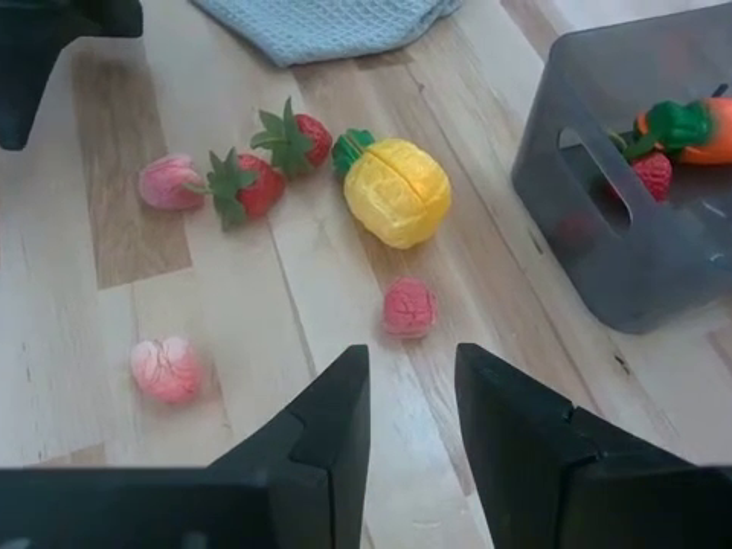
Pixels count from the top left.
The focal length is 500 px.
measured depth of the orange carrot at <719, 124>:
29 cm.
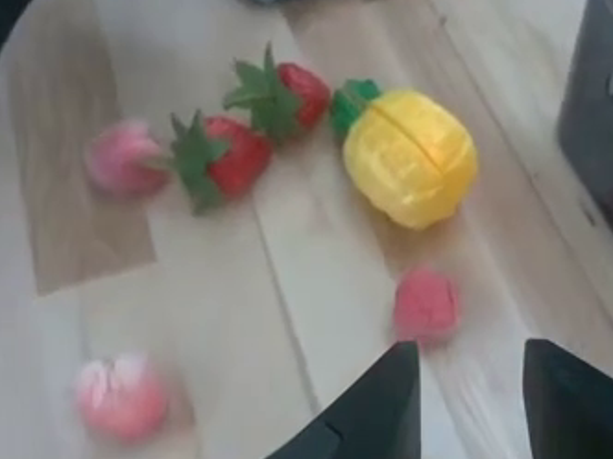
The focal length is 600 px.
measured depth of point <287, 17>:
32 cm.
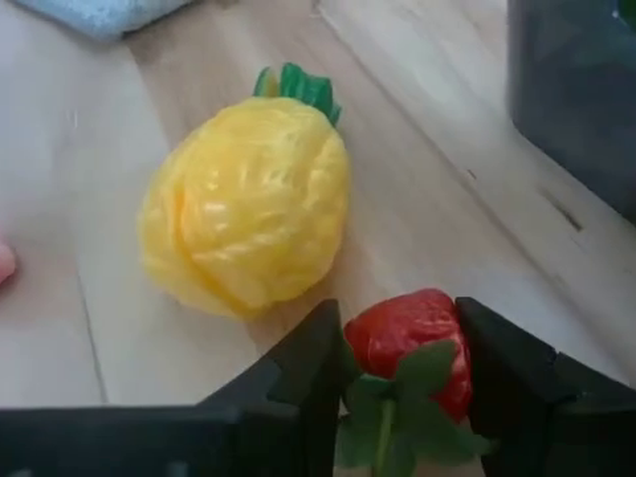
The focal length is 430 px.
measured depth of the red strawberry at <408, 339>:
9 cm.
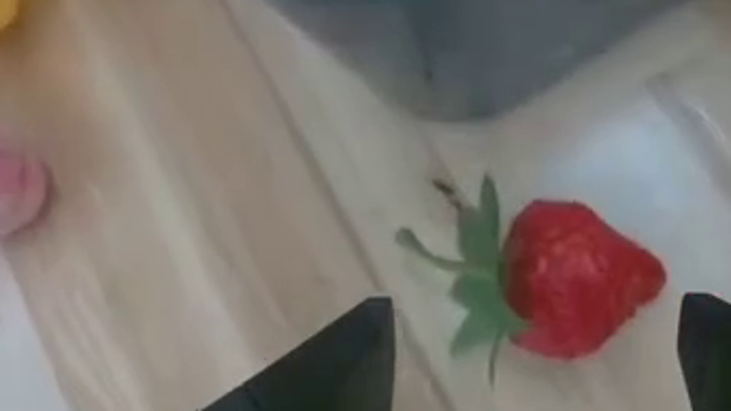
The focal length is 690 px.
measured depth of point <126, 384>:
17 cm.
